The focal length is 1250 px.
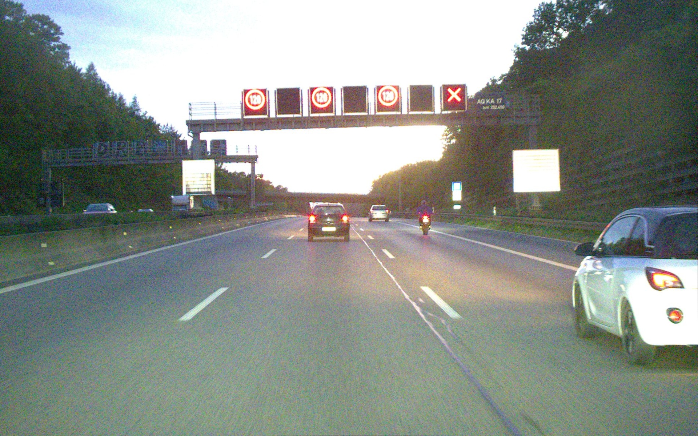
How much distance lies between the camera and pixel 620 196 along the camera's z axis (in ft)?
210

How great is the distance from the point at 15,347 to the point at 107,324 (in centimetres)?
248

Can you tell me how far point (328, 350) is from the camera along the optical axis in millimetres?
12723

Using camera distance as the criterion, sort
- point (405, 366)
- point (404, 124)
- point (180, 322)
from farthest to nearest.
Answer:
1. point (404, 124)
2. point (180, 322)
3. point (405, 366)

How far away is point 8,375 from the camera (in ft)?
36.2

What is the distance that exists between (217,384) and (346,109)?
201ft

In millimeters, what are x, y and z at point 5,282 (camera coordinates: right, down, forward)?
(-6222, 1247, 22737)

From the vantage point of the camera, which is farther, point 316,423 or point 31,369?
point 31,369

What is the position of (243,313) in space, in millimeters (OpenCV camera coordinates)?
(-1404, 1347, 16995)

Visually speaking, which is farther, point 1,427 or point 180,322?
point 180,322

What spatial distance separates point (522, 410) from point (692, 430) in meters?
1.34

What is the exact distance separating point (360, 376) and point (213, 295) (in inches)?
379

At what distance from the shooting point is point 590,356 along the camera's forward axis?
40.2 ft

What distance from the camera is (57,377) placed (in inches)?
428

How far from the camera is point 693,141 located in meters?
50.5

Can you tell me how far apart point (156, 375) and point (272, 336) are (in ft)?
10.5

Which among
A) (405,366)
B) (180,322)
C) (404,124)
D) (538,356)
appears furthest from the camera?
(404,124)

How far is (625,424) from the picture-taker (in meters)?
8.69

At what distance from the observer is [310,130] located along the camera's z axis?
71.5m

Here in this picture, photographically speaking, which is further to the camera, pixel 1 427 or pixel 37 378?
pixel 37 378

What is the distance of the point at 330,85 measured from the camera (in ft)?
235

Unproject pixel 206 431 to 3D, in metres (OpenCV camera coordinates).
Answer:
(-0.93, 1.43, 8.26)

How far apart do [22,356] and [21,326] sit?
3.06 meters
